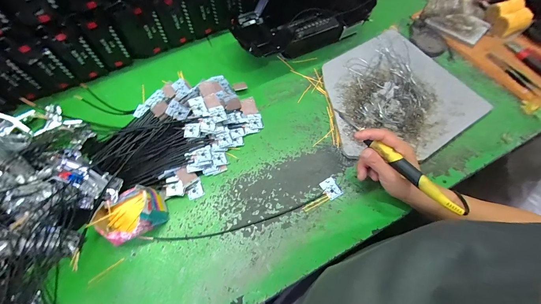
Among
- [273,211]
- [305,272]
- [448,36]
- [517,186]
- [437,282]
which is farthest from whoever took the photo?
[517,186]

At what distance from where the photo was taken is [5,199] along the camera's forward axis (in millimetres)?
355

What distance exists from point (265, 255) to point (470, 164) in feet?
1.22

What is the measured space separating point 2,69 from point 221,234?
45.0 cm

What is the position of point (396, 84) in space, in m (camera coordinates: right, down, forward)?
(0.245, -0.131, 0.500)

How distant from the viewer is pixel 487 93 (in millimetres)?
495

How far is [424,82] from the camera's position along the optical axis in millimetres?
497

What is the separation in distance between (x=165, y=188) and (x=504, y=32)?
0.76 metres

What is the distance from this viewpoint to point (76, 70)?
18.91 inches

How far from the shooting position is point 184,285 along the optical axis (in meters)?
0.36

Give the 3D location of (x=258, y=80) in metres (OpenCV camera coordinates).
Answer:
(-0.024, -0.144, 0.514)

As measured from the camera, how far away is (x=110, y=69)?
20.07 inches

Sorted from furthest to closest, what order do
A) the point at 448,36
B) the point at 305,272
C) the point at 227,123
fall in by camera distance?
the point at 448,36 > the point at 227,123 > the point at 305,272

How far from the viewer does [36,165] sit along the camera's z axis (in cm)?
39.8

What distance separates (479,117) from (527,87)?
135 mm

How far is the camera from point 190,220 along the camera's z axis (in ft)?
1.30

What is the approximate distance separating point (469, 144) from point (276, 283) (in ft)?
1.33

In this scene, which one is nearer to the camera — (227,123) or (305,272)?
(305,272)

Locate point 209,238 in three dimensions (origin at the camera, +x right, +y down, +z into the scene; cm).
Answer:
(-9.1, 12.8, 38.3)

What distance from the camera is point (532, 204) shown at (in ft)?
2.14

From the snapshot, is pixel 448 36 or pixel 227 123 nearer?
pixel 227 123

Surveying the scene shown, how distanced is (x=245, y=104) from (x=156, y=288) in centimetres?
32.2
